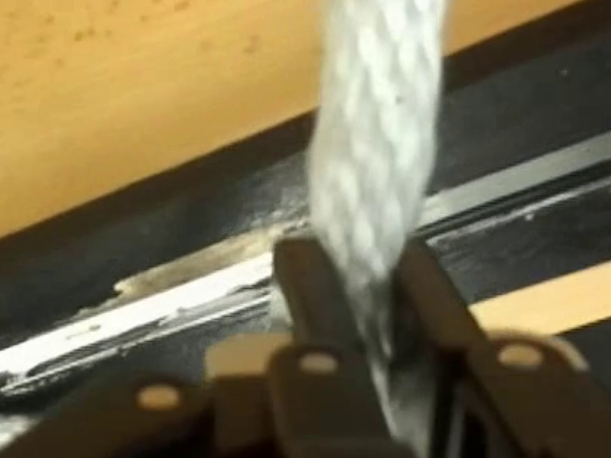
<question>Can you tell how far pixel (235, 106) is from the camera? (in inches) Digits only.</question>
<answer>11.9</answer>
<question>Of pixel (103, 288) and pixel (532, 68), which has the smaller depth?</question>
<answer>pixel (532, 68)</answer>
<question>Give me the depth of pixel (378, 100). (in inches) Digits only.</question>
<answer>5.9</answer>
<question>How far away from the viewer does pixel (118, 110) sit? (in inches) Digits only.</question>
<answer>11.8</answer>
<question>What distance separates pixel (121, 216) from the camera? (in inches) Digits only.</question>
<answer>9.9</answer>
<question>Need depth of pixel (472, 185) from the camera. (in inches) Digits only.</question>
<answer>9.8</answer>
